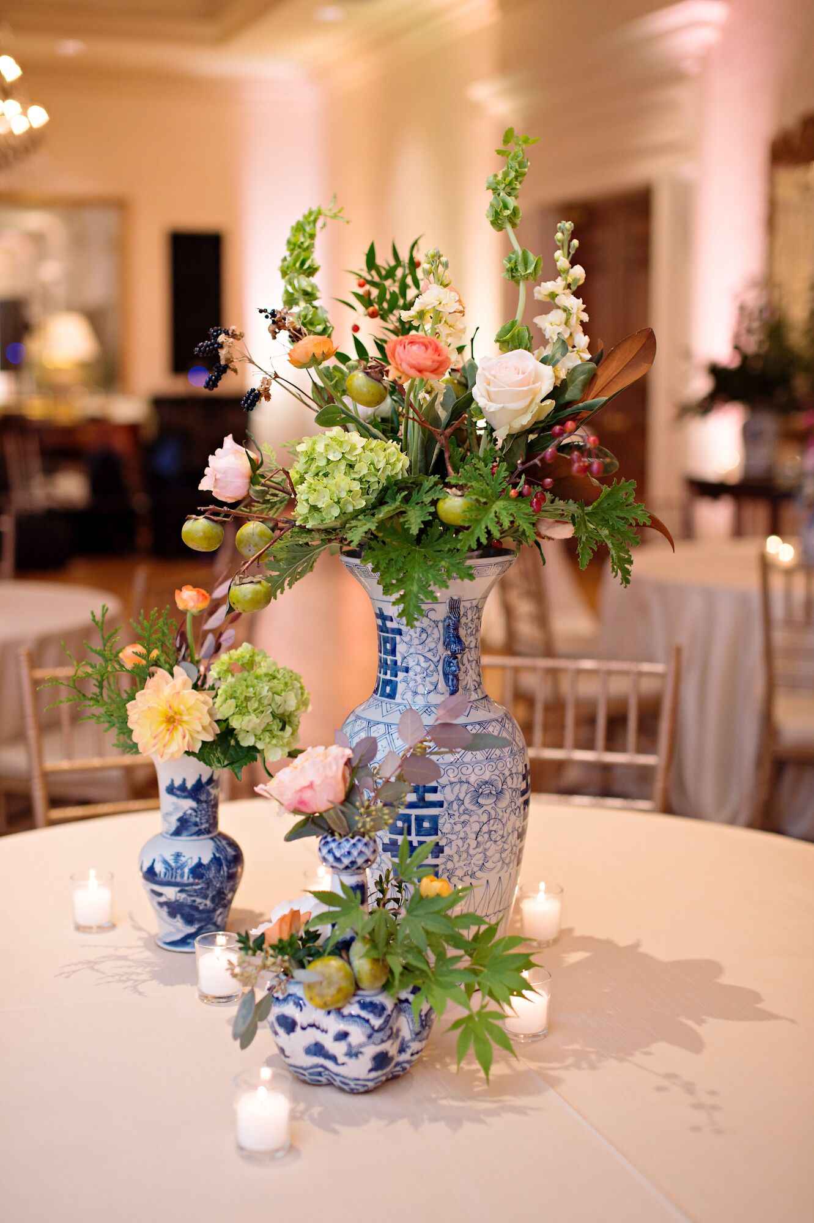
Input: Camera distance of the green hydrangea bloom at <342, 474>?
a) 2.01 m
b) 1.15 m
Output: a)
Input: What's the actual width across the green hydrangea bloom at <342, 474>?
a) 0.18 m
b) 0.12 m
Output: b)
